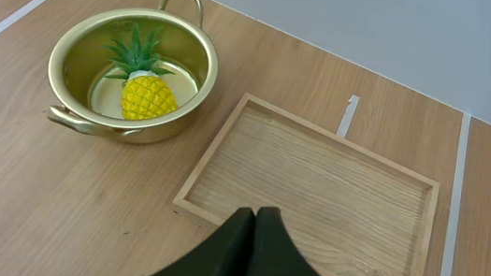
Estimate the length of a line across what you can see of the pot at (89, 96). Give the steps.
Real size ≈ 15.7 cm
Opposite edges: (106, 12), (154, 142)
Size in the image = √((154 - 106)² + (142 - 12)²) = 139 px
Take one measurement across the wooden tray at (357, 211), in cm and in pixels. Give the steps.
Real size ≈ 26.0 cm
Opposite edges: (208, 147), (426, 256)
Size in the image = √((426 - 208)² + (256 - 147)²) = 244 px
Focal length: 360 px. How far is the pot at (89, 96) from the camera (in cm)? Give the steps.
Distance from the camera = focal length · real size / size in the image = 360 · 15.7 / 139 = 40.7 cm
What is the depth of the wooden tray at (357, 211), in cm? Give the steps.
Distance from the camera = focal length · real size / size in the image = 360 · 26.0 / 244 = 38.4 cm
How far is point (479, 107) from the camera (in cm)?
51.8
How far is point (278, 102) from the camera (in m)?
0.477
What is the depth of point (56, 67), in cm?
35.7
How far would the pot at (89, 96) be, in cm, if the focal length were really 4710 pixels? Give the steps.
Distance from the camera = focal length · real size / size in the image = 4710 · 15.7 / 139 = 532.0 cm
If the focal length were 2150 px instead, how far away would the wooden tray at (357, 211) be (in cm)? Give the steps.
Distance from the camera = focal length · real size / size in the image = 2150 · 26.0 / 244 = 229.1 cm
